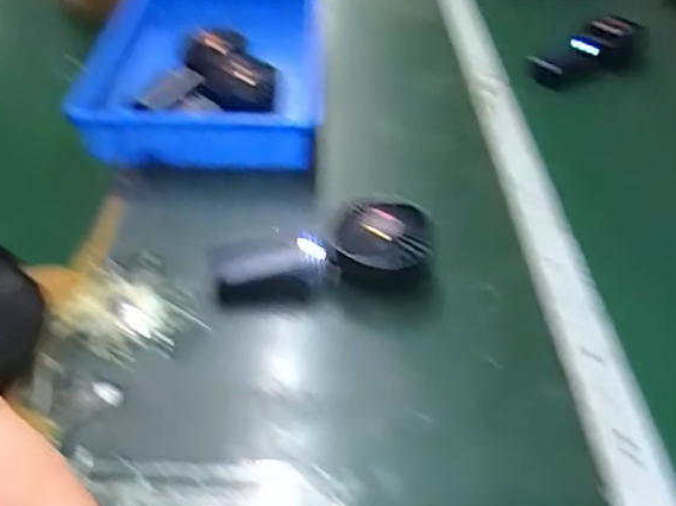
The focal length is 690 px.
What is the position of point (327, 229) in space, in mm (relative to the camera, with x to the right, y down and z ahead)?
(-9, -20, 591)

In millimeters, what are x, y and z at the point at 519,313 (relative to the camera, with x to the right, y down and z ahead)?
(150, 50, 570)

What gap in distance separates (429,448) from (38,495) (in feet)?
0.790

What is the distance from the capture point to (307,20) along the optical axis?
35.89 inches

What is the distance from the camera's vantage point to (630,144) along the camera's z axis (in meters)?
1.032

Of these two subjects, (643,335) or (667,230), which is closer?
(667,230)

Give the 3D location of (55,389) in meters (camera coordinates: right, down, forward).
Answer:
(-0.203, 0.098, 0.489)

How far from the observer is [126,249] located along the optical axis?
60.9cm

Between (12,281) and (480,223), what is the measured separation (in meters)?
0.531

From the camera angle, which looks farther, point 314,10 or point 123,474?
point 314,10

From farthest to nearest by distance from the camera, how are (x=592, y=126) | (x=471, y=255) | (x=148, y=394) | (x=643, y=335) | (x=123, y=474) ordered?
(x=643, y=335), (x=592, y=126), (x=471, y=255), (x=148, y=394), (x=123, y=474)

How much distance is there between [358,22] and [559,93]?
39.5 cm

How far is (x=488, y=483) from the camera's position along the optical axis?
43.6 cm

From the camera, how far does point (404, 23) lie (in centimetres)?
110.1

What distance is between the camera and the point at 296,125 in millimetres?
699

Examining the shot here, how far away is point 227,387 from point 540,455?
8.64 inches

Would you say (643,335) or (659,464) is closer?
(659,464)

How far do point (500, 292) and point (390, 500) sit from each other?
0.722 ft

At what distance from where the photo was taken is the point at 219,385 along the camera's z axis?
0.496 meters

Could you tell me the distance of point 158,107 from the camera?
733mm

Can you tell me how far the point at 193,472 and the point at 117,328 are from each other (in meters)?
0.148

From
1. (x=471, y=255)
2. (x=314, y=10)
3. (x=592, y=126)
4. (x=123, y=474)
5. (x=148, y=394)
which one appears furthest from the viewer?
(x=592, y=126)

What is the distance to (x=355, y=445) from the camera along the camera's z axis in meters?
0.464
